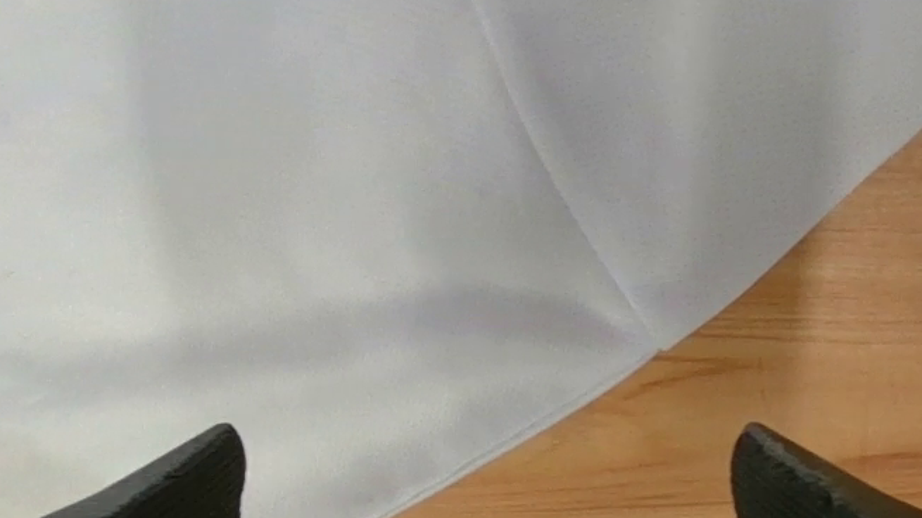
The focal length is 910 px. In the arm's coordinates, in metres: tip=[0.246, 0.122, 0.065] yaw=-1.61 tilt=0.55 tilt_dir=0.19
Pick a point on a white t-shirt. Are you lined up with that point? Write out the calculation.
White t-shirt: at (137, 138)
Where the gripper would land: (529, 318)
Offset right in the image ~ -0.087 m
Offset up in the image ~ 0.039 m
Image right, in the arm's axes = (cos(yaw), sin(yaw)) = (cos(-1.61), sin(-1.61)) = (-0.039, -0.999)
Image up, in the arm's axes = (-sin(yaw), cos(yaw)) = (0.999, -0.039)
Move = offset right * image right + offset up * image up = -0.087 * (-0.039, -0.999) + 0.039 * (0.999, -0.039) = (0.042, 0.085) m
Goal = tip + move = (0.246, 0.122) + (0.042, 0.085) = (0.288, 0.207) m
Distance to move = sqrt(0.042**2 + 0.085**2) = 0.095 m
Lined up (within 0.02 m)? 0.095 >= 0.02, so no
